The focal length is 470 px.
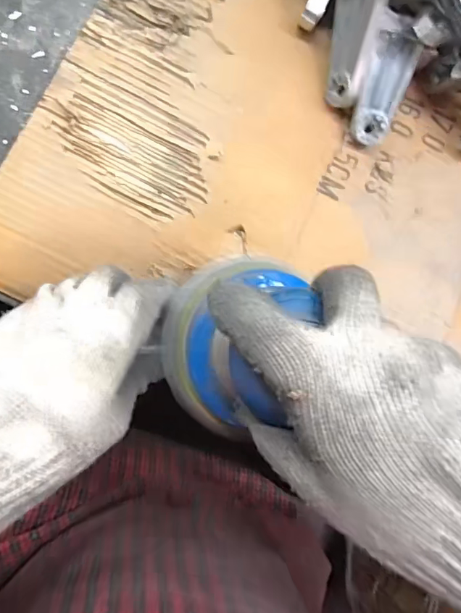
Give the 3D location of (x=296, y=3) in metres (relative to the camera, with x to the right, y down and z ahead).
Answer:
(0.052, -0.238, 0.344)

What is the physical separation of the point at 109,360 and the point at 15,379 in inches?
1.88

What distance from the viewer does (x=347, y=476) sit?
0.216m

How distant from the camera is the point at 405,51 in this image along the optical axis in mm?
331

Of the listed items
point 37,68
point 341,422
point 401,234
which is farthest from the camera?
point 401,234

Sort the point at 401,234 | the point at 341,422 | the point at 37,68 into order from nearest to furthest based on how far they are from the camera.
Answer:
1. the point at 341,422
2. the point at 37,68
3. the point at 401,234

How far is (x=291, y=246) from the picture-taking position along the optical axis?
0.351 m

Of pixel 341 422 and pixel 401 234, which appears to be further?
pixel 401 234

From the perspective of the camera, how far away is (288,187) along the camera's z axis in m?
0.353

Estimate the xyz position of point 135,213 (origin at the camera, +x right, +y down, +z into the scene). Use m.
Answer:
(-0.069, -0.068, 0.330)

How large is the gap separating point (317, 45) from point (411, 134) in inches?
4.02

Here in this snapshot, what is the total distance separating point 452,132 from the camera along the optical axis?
0.376 meters

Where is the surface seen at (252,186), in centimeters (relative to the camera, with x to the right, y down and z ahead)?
(1.6, -9.2, 34.7)

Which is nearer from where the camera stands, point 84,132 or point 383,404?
point 383,404

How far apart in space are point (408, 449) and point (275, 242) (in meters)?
0.178

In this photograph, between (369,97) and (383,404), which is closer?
(383,404)

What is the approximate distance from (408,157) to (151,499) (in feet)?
1.141

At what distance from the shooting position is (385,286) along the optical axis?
1.212ft

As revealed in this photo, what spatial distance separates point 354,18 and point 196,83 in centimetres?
12.4

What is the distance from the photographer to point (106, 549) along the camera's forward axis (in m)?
0.349

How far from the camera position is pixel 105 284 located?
280 millimetres

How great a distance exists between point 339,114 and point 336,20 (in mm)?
68

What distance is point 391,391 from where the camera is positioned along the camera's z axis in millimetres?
218
